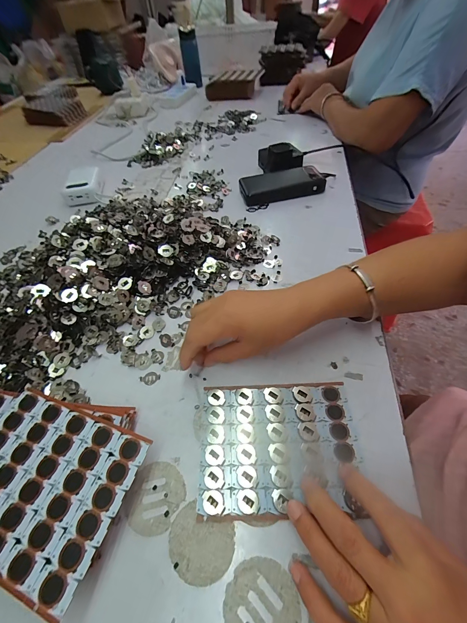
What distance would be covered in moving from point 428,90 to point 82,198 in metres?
0.70

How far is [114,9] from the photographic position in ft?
3.92

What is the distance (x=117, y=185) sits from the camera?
24.05 inches

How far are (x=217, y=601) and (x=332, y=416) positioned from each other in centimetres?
17.1

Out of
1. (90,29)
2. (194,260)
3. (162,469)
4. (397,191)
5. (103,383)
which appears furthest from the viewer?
(90,29)

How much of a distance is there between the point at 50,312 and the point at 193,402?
210mm

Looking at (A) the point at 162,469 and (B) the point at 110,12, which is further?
(B) the point at 110,12

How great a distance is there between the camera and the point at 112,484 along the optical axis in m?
0.22

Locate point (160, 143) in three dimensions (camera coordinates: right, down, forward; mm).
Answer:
(-186, -427, 698)

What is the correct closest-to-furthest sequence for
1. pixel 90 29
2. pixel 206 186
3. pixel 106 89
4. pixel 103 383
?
pixel 103 383, pixel 206 186, pixel 106 89, pixel 90 29

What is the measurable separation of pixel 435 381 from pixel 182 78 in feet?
4.81

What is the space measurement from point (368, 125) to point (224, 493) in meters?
0.70

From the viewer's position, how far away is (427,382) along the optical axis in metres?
1.08

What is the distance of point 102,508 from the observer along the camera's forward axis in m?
0.21

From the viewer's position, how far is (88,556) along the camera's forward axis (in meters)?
0.19

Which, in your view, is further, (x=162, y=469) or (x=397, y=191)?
(x=397, y=191)

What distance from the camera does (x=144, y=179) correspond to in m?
0.62

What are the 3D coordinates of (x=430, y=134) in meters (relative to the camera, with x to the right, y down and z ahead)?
(0.458, -0.411, 0.639)

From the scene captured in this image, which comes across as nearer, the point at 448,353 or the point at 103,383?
the point at 103,383

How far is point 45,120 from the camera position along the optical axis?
0.89m

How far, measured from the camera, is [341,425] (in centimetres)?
26.8

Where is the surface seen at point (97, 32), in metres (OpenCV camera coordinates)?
(-0.606, -1.241, 1.224)

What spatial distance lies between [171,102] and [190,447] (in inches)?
43.87
